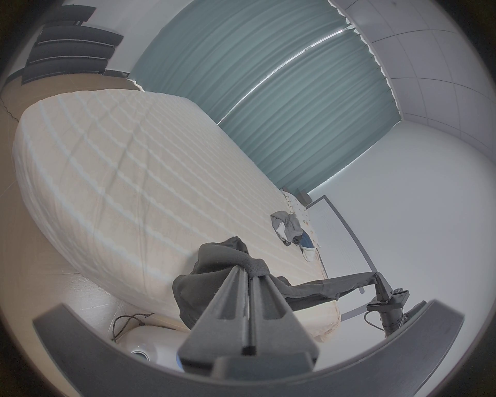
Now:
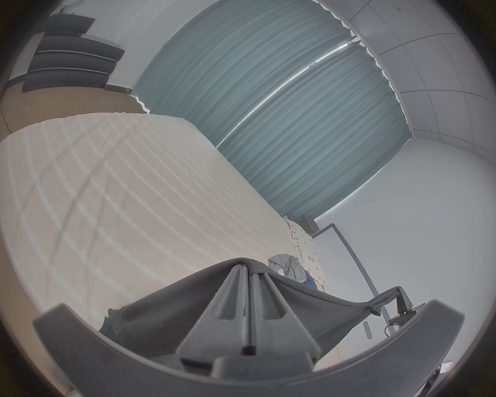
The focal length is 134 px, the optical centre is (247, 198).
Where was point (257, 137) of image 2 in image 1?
[255, 115]
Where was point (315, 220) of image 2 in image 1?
[309, 193]
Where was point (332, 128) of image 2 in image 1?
[325, 108]
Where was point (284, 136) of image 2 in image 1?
[280, 114]
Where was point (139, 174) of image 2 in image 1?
[169, 138]
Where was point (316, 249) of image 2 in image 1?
[309, 217]
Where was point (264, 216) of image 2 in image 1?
[264, 184]
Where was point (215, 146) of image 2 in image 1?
[217, 123]
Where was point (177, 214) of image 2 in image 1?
[201, 169]
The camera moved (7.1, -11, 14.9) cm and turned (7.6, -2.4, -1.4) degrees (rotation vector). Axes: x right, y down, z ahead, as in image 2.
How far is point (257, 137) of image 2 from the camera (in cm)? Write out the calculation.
Match in image 1: (255, 115)
Lens distortion: too large to triangulate
Depth: about 148.3 cm
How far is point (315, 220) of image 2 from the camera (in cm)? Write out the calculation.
Match in image 1: (309, 193)
Lens distortion: too large to triangulate
Depth: about 185.1 cm
